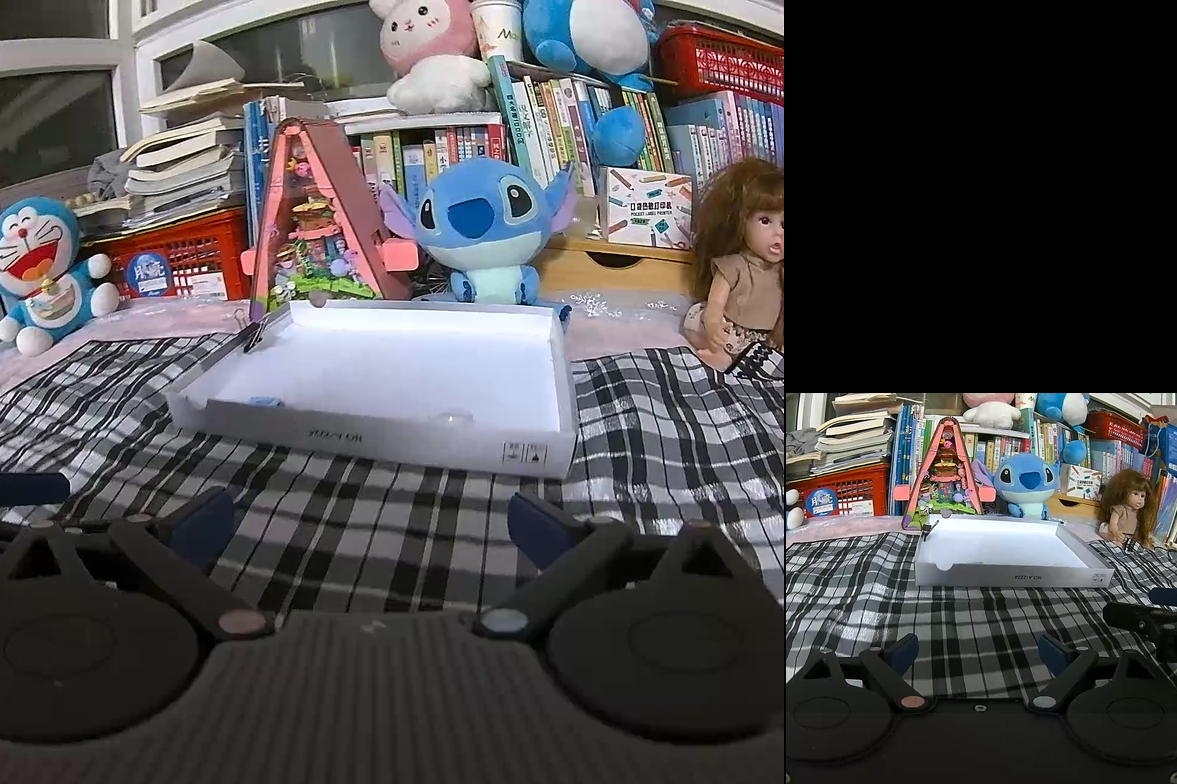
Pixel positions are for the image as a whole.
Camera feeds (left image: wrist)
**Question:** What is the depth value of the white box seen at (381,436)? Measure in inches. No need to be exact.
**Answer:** 11 in.

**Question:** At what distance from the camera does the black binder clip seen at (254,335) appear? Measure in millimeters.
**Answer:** 438 mm.

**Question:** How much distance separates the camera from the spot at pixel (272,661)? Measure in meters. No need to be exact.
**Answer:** 0.05 m.

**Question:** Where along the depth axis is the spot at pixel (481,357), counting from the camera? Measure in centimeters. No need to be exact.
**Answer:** 41 cm.

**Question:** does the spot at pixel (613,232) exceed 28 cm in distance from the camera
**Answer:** Yes.

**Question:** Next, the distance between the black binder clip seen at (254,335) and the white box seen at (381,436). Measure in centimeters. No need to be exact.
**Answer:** 22 cm.

